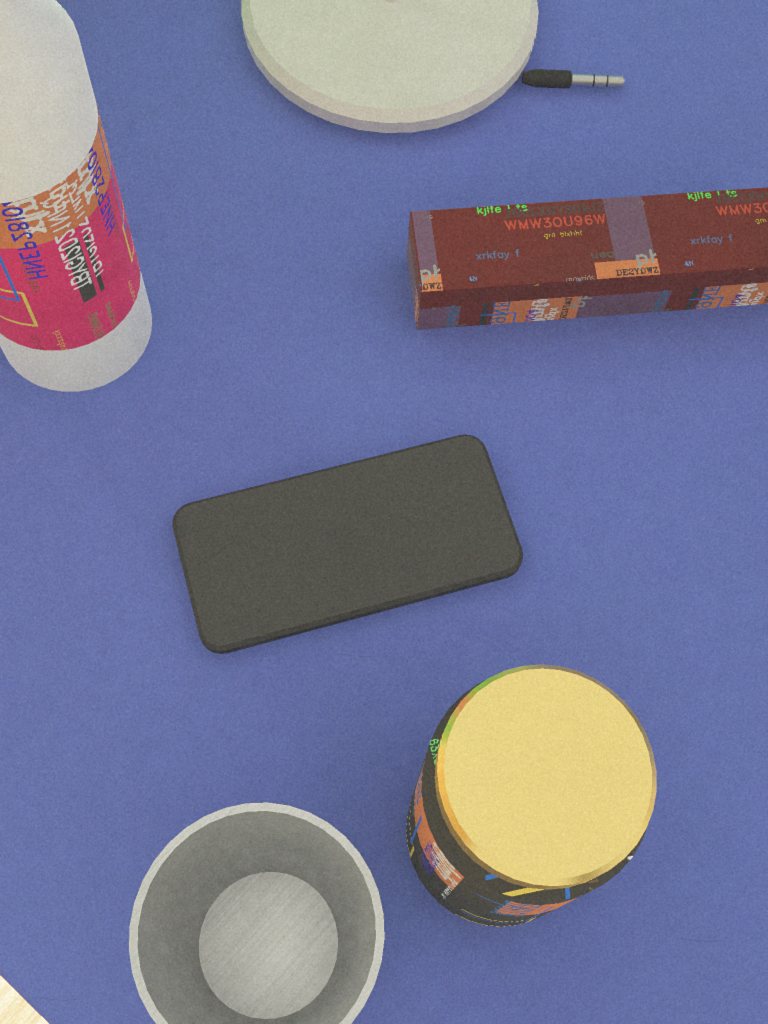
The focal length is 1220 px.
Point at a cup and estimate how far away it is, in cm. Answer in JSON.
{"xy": [257, 922], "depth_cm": 50.5}
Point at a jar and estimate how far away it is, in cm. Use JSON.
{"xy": [529, 795], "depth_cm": 39.0}
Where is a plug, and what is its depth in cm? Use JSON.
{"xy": [568, 79], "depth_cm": 67.5}
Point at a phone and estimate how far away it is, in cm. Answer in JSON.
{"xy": [344, 543], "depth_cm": 56.6}
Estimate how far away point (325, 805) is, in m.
0.528
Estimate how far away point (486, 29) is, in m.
0.675
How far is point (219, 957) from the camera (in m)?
0.499
